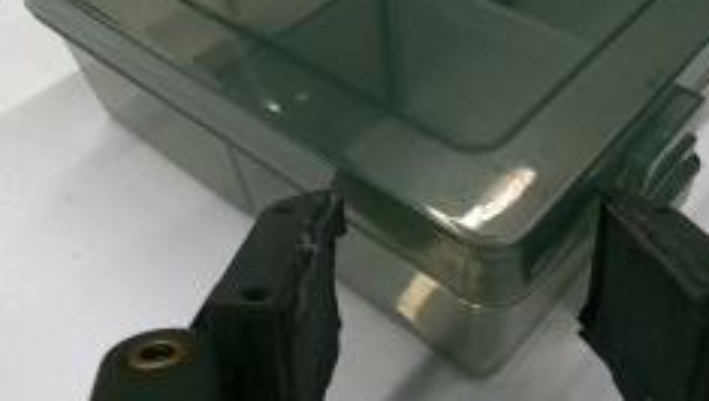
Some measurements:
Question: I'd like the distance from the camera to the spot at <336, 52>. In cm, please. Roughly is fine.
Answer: 11 cm

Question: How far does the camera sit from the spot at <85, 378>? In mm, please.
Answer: 133 mm

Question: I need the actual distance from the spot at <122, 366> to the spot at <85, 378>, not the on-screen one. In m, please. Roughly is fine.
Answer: 0.07 m

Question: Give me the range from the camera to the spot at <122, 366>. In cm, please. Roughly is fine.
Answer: 7 cm

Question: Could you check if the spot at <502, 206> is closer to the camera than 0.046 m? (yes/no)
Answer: no

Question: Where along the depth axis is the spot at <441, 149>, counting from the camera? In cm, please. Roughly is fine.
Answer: 9 cm

